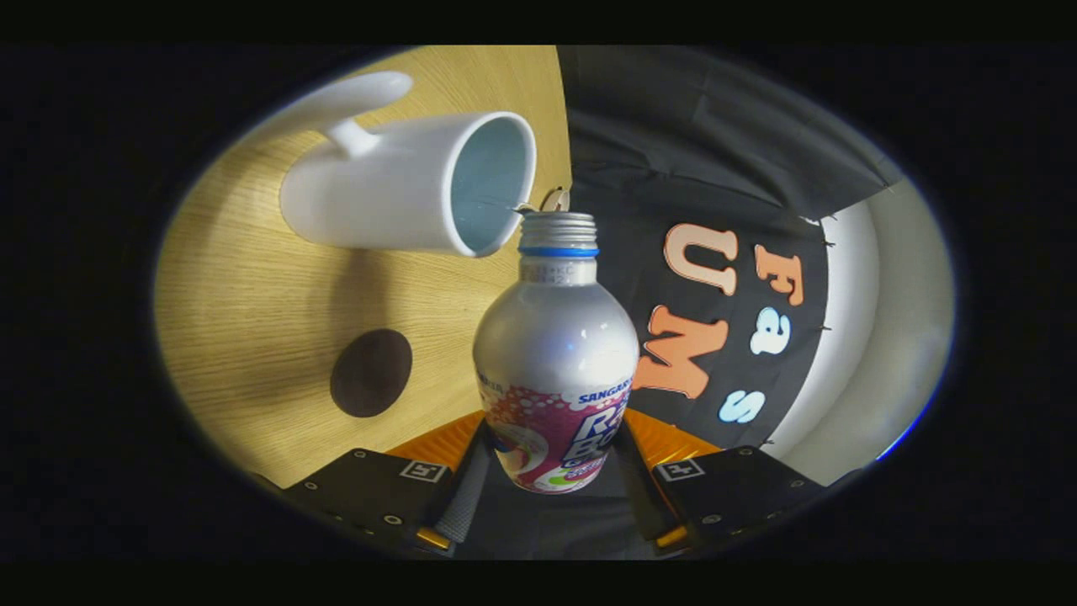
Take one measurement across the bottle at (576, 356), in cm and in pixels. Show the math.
Physical size ~ 6.2 cm
Endpoints: (476, 332), (634, 370)
Size in pixels = sqrt((634 - 476)**2 + (370 - 332)**2) = 163 px
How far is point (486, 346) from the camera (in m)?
0.096
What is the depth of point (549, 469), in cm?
10.9
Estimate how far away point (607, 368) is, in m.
0.089
